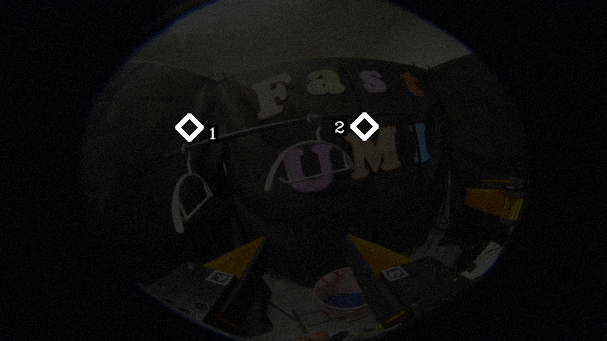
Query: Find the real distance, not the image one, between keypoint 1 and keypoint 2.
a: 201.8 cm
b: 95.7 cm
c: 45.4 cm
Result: b
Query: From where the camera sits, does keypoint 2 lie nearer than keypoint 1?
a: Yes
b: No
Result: b
